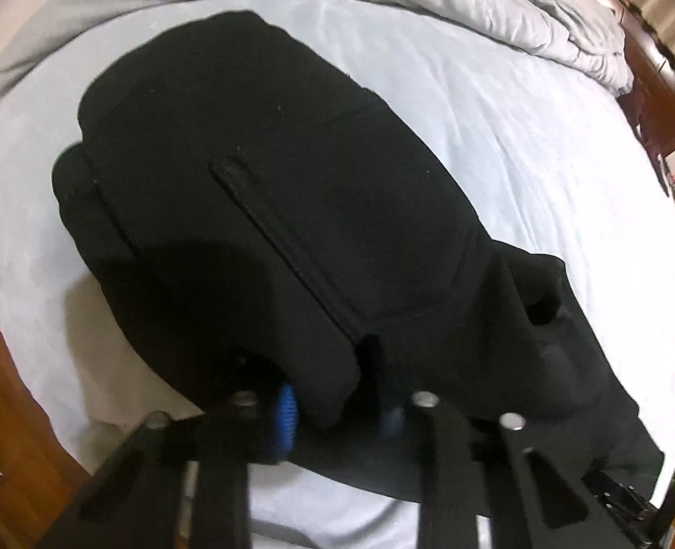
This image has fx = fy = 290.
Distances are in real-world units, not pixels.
**Please estimate how far the spot at (469, 71) lies from the spot at (319, 493). Round it. Use a full sentence.**
Going straight from the spot at (469, 71) to the spot at (319, 493) covers 0.53m.

**In this image, is the spot at (538, 145) over 0.2m away from the camera?**
Yes

**Is the spot at (141, 389) nearer to the camera than the spot at (469, 71), or the other way round? Use a full sentence.**
The spot at (469, 71) and the spot at (141, 389) differ in depth, and the closer of them is the spot at (141, 389).

**Depth to the spot at (420, 302), please. Round it. Use a full sentence.**
The distance between the lens and the spot at (420, 302) is 0.15m.

**i need the depth for the spot at (507, 113)
Round it. Use a full sentence.**
The image puts the spot at (507, 113) at a depth of 0.32m.

**What's the difference between how far the spot at (481, 48) is and how far the spot at (319, 493) is from the camera? Round it. Use a full sentence.**
Along the optical axis, the spot at (481, 48) lies beyond the spot at (319, 493) by 0.26m.

